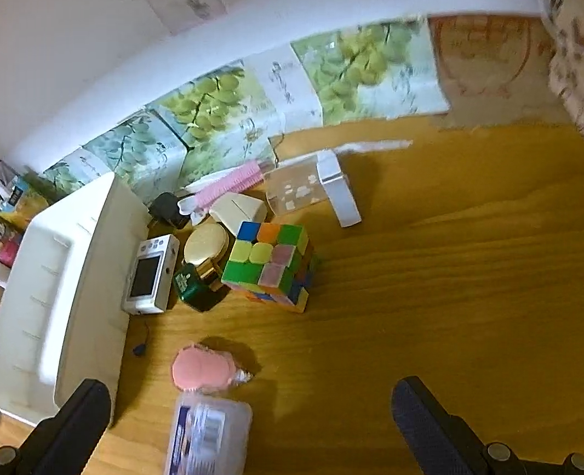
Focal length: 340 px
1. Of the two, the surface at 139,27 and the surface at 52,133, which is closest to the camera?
Between the surface at 52,133 and the surface at 139,27, the nearer to the camera turns out to be the surface at 139,27.
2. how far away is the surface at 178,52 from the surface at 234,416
The direct distance between the surface at 234,416 and the surface at 178,52 works out to 39.1 cm.
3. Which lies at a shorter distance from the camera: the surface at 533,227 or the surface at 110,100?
Of the surface at 110,100 and the surface at 533,227, the one nearer the lens is the surface at 533,227.
